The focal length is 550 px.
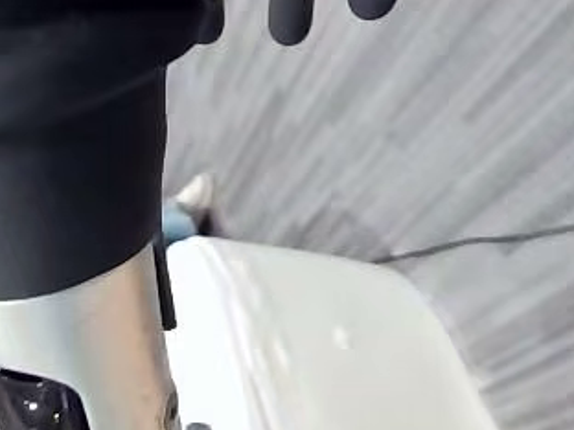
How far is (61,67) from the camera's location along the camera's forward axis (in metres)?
0.05

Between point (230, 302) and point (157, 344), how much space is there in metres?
0.72

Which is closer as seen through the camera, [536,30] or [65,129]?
[65,129]

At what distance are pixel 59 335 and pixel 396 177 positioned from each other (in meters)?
1.02

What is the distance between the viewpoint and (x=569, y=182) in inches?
30.76

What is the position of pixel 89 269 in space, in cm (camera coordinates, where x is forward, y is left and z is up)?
(6.2, 2.3, -0.6)

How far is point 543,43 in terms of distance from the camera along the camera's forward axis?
0.80 meters

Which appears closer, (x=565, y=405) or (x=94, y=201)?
(x=94, y=201)

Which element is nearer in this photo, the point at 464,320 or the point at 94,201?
the point at 94,201

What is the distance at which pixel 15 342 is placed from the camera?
0.06 m

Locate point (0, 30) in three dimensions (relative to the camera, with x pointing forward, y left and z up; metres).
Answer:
(0.043, 0.024, 0.016)

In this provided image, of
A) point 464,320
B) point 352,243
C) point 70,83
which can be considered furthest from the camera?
point 352,243

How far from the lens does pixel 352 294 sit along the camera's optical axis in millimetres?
924

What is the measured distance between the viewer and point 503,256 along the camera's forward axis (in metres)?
0.88

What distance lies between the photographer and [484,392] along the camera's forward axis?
918mm

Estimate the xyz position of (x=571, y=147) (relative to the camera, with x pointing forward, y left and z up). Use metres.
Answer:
(0.775, -0.356, 0.089)

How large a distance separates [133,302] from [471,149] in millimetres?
895

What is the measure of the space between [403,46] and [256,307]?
0.54 m

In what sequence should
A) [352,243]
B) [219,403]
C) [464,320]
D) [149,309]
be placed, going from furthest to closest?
[352,243]
[464,320]
[219,403]
[149,309]

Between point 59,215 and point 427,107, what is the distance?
3.199 feet

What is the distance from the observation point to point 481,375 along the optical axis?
0.92 meters

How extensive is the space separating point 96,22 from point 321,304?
0.84 meters

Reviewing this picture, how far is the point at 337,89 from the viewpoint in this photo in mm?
1197
